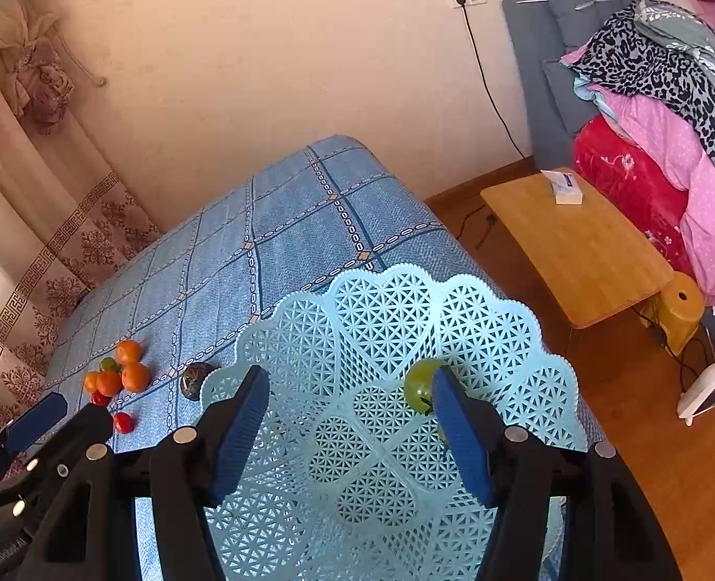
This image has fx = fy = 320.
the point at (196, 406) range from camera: 274 mm
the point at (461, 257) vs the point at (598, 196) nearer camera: the point at (461, 257)
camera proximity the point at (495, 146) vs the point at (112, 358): the point at (112, 358)
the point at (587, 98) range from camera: 816 mm
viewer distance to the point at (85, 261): 742 mm
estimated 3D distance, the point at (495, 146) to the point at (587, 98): 527 mm
